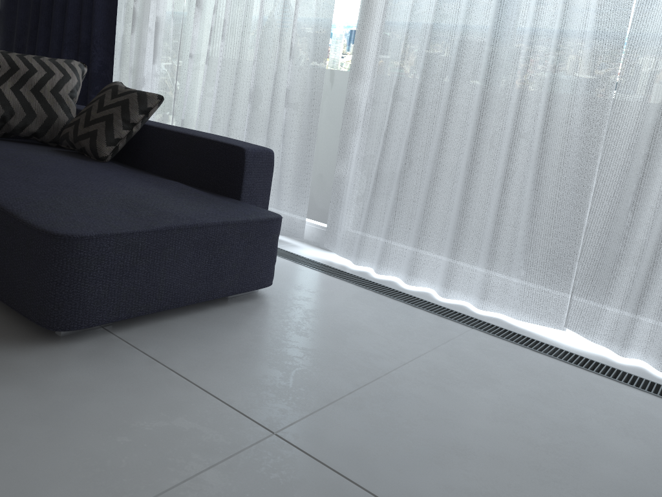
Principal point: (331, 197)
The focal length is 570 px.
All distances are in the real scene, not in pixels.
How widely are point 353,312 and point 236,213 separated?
1.78ft

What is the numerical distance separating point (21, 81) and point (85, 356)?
1.78 metres

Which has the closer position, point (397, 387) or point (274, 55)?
point (397, 387)

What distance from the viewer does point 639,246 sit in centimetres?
193

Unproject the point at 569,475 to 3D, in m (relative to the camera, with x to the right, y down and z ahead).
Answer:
(0.51, 0.60, 1.22)

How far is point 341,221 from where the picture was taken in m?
2.65

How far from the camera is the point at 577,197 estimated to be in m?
2.02

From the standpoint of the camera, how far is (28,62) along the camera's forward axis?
8.96 feet

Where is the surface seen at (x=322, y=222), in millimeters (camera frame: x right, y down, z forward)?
(-45, 126, 2913)

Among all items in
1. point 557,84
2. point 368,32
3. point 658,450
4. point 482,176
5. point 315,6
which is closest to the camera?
point 658,450

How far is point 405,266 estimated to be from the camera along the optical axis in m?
2.45

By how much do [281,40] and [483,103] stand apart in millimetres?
1174

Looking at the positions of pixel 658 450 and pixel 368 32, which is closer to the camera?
pixel 658 450

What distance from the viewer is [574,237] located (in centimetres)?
204

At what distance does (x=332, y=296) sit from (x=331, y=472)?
1.06 m

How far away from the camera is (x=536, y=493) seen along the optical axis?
45.0 inches

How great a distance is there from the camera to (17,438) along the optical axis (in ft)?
3.49

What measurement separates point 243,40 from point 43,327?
200 cm

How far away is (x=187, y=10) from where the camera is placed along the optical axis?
332 centimetres

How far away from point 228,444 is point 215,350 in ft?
1.42

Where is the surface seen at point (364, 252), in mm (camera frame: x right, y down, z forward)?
(153, 249, 2574)

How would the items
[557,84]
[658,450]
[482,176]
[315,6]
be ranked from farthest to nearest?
[315,6], [482,176], [557,84], [658,450]

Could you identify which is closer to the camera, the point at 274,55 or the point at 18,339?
the point at 18,339
